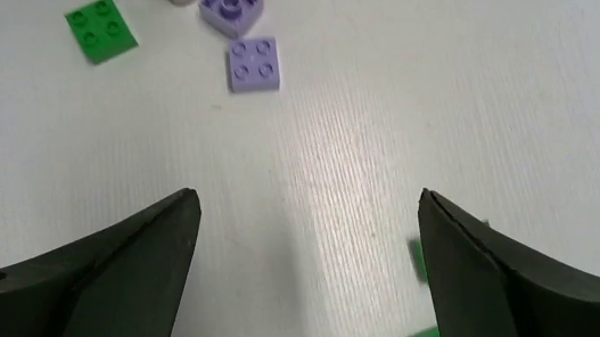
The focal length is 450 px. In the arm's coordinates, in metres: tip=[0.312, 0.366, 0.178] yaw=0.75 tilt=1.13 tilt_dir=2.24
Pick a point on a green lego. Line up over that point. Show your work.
Green lego: at (100, 30)
Spot straight below the gripper: (280, 228)
Gap right in the picture ≈ -0.121 m
Gap up in the picture ≈ 0.122 m
Picture right, in the arm's axes = (cos(yaw), sin(yaw)) = (cos(0.75), sin(0.75)) = (0.732, 0.682)
Picture up, in the arm's axes = (-sin(yaw), cos(yaw)) = (-0.682, 0.732)
Move = gap right · picture right + gap up · picture up = -0.121 · (0.732, 0.682) + 0.122 · (-0.682, 0.732) = (-0.172, 0.007) m
Target = tip + move = (0.312, 0.366) + (-0.172, 0.007) = (0.140, 0.373) m
Distance to move = √((-0.172)² + 0.007²) = 0.172 m
Lined up to begin with (within 0.02 m)? 0.172 ≥ 0.02, so no
